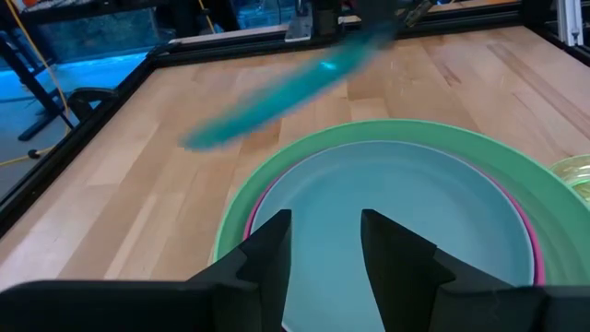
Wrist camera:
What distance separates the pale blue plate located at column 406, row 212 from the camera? 248 millimetres.
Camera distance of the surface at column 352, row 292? 215 millimetres.
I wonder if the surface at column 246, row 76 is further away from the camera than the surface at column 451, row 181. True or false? True.
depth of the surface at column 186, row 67 587 millimetres.
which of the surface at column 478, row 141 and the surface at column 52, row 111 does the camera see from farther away The surface at column 52, row 111.
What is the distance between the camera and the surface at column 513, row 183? 234 millimetres.
